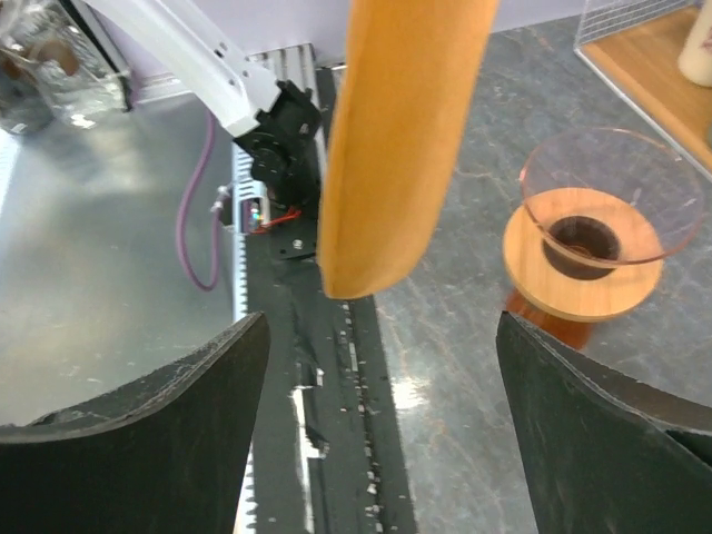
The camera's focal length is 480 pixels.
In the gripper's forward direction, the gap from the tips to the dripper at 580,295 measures 12.9 cm.
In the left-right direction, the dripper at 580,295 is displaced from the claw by 14.6 cm right.
